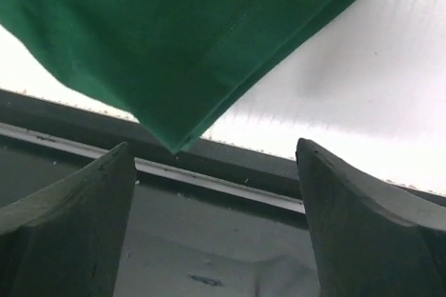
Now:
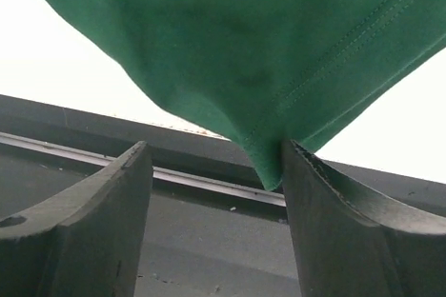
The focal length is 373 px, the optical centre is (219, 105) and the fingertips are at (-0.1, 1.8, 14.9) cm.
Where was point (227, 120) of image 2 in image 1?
[122, 96]
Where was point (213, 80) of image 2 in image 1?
[106, 58]
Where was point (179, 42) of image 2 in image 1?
[75, 23]
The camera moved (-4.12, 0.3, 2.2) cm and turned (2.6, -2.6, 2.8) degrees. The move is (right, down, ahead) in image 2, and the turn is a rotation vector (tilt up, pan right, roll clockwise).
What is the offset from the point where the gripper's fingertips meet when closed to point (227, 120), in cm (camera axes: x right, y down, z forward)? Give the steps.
Same point in image 1: (122, 96)
Lens distortion: small
Corrected for the turn = (122, 96) rotated by (-2.6, 2.6, -2.8) degrees = (140, 117)
Disparity in x = 140 - 227 = -87 px
Pixels from centre = 140 - 219 = -79 px
Depth = (focal length * move right - pixels from centre * move ahead) / disparity = (373 * (-4.12) - (-79) * 2.2) / (-87) = (-1536.76 - (-173.8)) / (-87) = -1362.96 / (-87) = 15.7 cm
Right of the camera = (x - centre x) * depth / focal length = (227 - 219) * 15.7 / 373 = 0.3 cm
Down from the camera = (y - centre y) * depth / focal length = (120 - 105) * 15.7 / 373 = 0.6 cm
Offset = (right, down, depth) - fingertips = (0.3, 0.6, 15.7) - (-0.1, 1.8, 14.9) = (0.4, -1.2, 0.8) cm
Would the fingertips close on that exact spot? maybe
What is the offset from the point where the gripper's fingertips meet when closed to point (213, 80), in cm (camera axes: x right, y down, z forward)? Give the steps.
Same point in image 1: (106, 58)
Lens distortion: small
Corrected for the turn = (106, 58) rotated by (-2.6, 2.6, -2.8) degrees = (123, 81)
Disparity in x = 123 - 213 = -90 px
Pixels from centre = 123 - 219 = -96 px
Depth = (focal length * move right - pixels from centre * move ahead) / disparity = (373 * (-4.12) - (-96) * 2.2) / (-90) = (-1536.76 - (-211.2)) / (-90) = -1325.56 / (-90) = 14.7 cm
Right of the camera = (x - centre x) * depth / focal length = (213 - 219) * 14.7 / 373 = -0.2 cm
Down from the camera = (y - centre y) * depth / focal length = (80 - 105) * 14.7 / 373 = -1.0 cm
Offset = (right, down, depth) - fingertips = (-0.2, -1.0, 14.7) - (-0.1, 1.8, 14.9) = (-0.1, -2.8, -0.2) cm
Would the fingertips close on that exact spot? no
